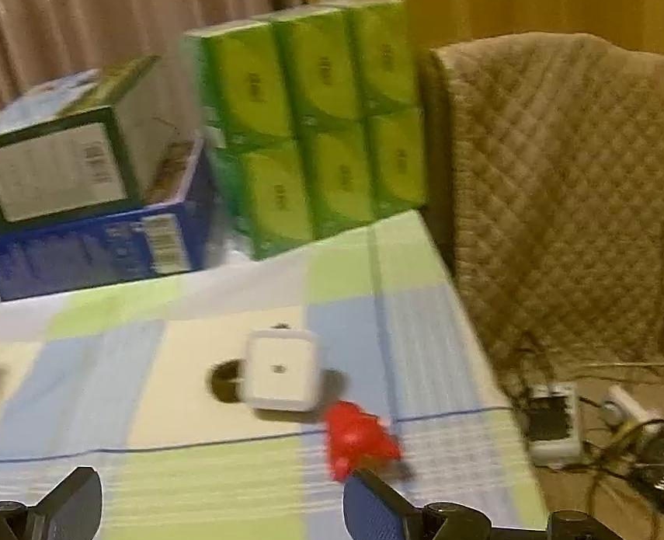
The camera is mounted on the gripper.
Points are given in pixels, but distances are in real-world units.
> Between the spot at (39, 160) and the spot at (0, 20), what's the distance?
1.105 m
> Work out how much farther the spot at (615, 199) lies from the camera than the spot at (150, 520) does.
0.420 m
> Please tell me the depth of the spot at (39, 160) as seen from the camera.
0.574 m
> Which is nearest the camera out of the spot at (640, 86) and the spot at (37, 517)?
The spot at (37, 517)
> Need to know if the spot at (408, 54) is further from the camera than the spot at (0, 20). Return a boolean.
False
